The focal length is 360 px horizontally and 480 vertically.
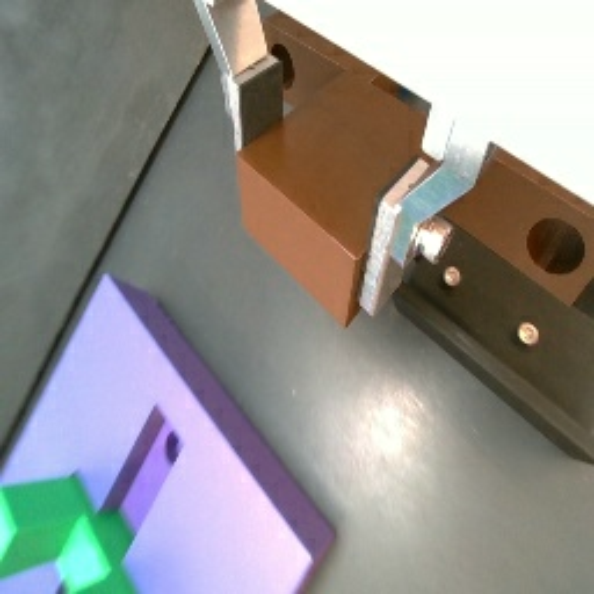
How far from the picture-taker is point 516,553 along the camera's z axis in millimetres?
210

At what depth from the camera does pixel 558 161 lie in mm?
62

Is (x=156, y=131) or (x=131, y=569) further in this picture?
(x=156, y=131)

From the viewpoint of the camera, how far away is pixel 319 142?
15.8 centimetres

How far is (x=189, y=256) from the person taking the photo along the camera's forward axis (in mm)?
341

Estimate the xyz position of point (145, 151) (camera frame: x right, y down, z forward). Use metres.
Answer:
(-0.149, -0.114, 0.372)

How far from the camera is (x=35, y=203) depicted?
0.349 meters

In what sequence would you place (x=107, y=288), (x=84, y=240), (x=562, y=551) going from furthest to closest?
(x=84, y=240)
(x=107, y=288)
(x=562, y=551)

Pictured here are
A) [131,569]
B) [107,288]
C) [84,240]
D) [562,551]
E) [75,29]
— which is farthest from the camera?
[84,240]

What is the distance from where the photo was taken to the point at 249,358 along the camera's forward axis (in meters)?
0.298

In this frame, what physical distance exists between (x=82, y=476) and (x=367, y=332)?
0.229 metres

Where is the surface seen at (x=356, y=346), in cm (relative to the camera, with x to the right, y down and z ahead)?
(4.8, 2.6, 26.6)

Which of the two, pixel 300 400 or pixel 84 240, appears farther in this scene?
pixel 84 240

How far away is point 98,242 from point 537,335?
38.6cm

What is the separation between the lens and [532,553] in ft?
0.678

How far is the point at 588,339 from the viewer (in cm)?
20.9

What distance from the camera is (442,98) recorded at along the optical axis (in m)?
0.071

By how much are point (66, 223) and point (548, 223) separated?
39.6cm

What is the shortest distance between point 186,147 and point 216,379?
7.15 inches

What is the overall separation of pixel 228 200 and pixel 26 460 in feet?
0.776

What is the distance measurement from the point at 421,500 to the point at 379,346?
0.079 meters

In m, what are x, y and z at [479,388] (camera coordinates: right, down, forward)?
(0.121, 0.043, 0.232)

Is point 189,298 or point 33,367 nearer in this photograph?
point 189,298
